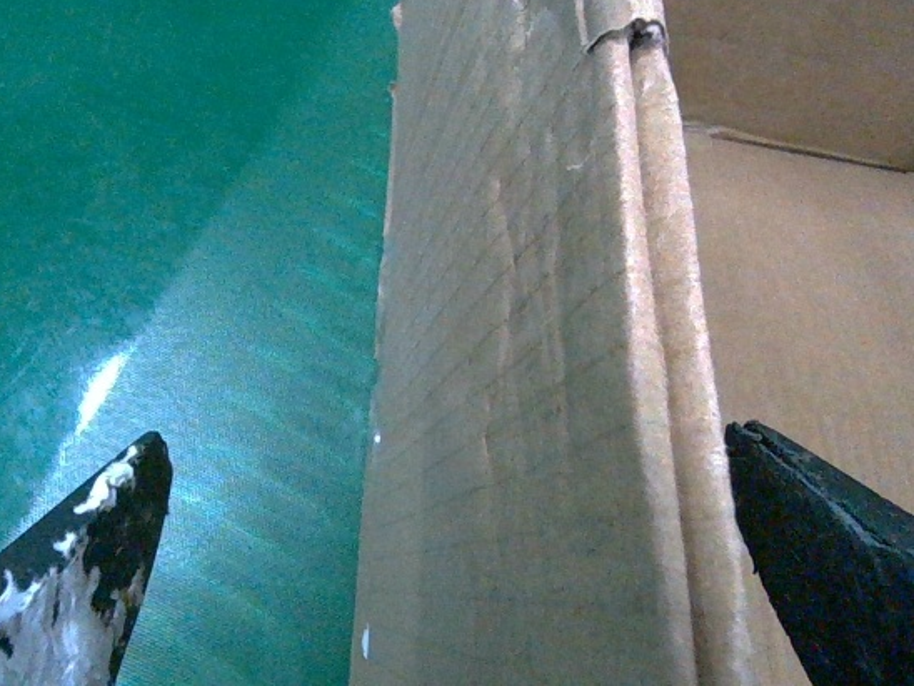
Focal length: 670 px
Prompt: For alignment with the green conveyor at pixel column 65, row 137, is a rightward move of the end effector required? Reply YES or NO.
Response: NO

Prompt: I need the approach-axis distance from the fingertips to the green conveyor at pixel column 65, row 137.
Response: 205 millimeters

